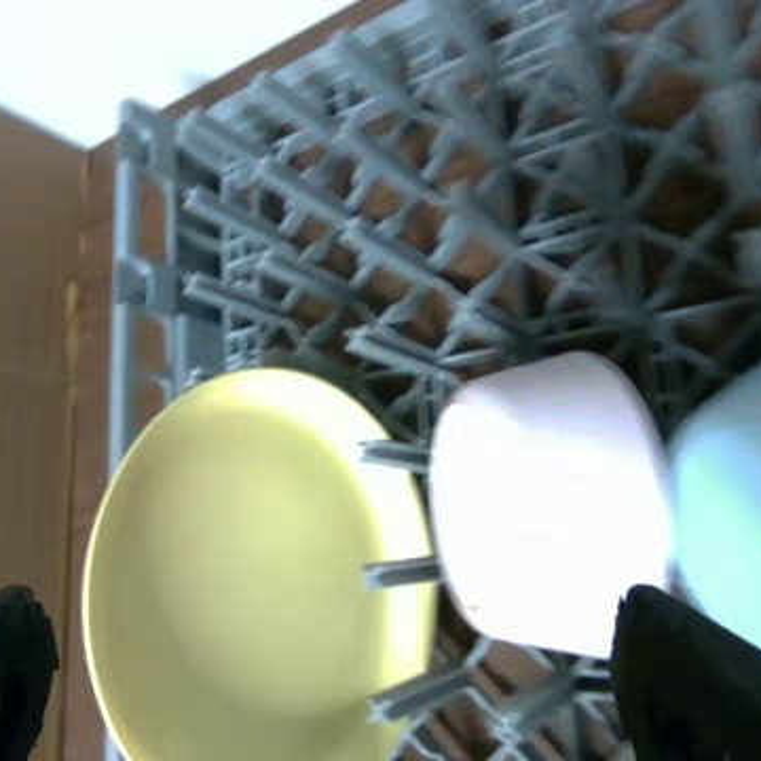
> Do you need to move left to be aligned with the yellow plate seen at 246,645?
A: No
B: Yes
B: Yes
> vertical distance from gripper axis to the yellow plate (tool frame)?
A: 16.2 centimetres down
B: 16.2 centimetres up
A: 16.2 centimetres down
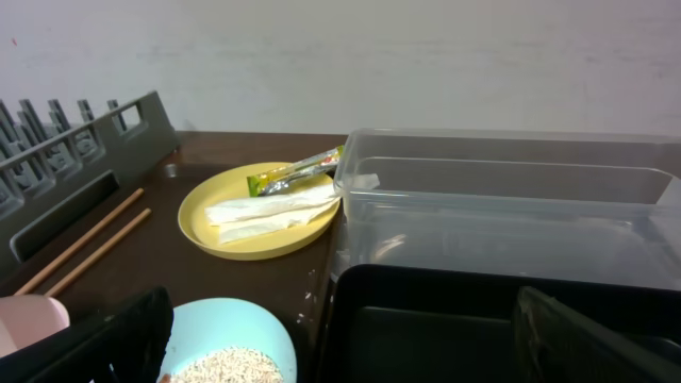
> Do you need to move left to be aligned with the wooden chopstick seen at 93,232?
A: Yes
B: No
A: Yes
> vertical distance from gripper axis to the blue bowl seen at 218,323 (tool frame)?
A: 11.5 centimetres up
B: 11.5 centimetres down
B: 11.5 centimetres down
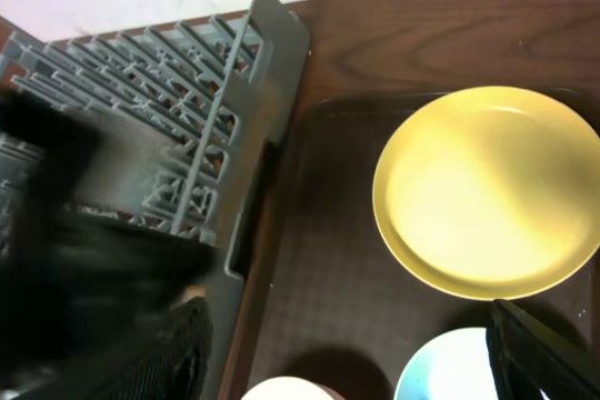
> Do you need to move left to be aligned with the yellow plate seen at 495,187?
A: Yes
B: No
B: No
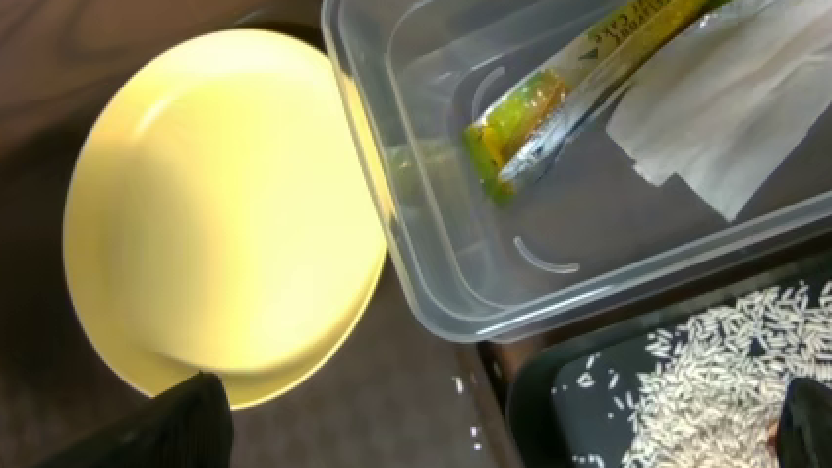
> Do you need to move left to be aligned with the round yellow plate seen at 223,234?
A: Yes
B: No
A: Yes
